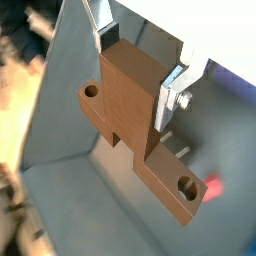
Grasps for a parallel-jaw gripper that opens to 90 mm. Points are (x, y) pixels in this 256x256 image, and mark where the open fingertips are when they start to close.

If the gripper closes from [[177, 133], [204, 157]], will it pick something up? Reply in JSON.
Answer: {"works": true}

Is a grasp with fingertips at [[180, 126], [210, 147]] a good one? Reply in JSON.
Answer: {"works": false, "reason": "misses"}

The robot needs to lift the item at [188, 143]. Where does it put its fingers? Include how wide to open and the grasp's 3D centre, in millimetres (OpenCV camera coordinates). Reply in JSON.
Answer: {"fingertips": [[180, 134], [201, 154]], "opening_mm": 59, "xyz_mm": [159, 31, 379]}

